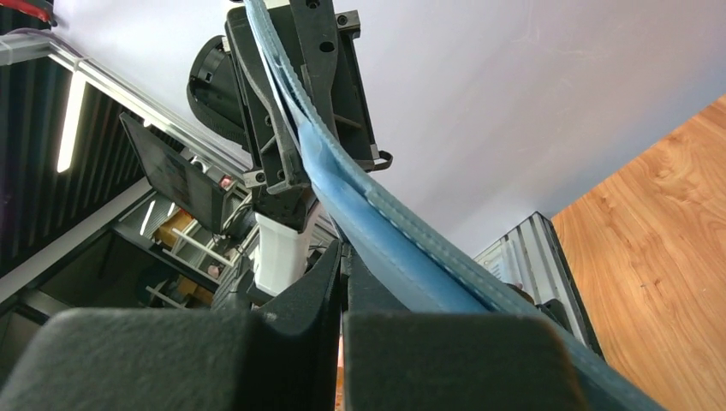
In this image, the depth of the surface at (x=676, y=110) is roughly 541 millimetres.
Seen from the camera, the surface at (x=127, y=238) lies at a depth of 4176 millimetres.
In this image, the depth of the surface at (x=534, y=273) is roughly 593 millimetres.
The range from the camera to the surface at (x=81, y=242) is 3765 millimetres.
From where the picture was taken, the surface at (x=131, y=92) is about 700 millimetres away.
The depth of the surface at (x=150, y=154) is 655 millimetres.
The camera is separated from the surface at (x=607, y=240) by 508 millimetres.
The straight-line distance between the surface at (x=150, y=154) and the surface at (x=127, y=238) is 4220 millimetres.
